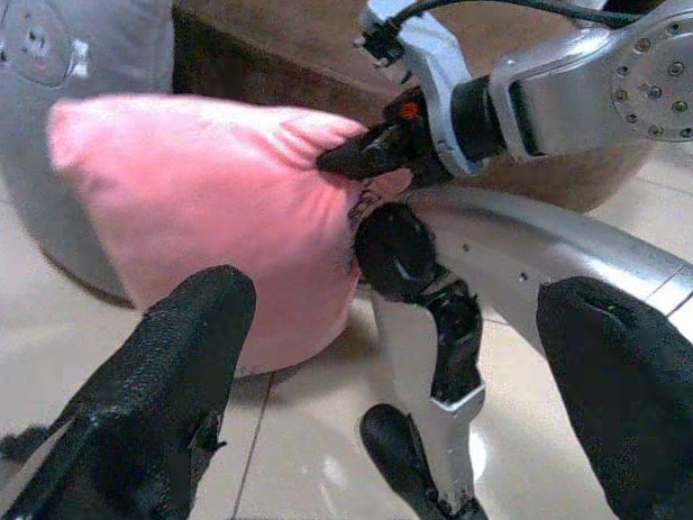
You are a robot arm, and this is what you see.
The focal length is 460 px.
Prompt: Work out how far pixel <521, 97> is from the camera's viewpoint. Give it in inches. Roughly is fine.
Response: 10 in from the camera.

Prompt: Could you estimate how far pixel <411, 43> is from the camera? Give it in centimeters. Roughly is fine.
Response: About 27 cm from the camera.

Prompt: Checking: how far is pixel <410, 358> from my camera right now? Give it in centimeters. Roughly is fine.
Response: Estimated at 44 cm.

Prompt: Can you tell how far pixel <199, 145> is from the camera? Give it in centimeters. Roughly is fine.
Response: I'd say 36 cm.

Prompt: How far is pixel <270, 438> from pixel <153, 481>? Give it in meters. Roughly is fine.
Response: Approximately 0.55 m.

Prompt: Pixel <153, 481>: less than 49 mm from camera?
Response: Nope.

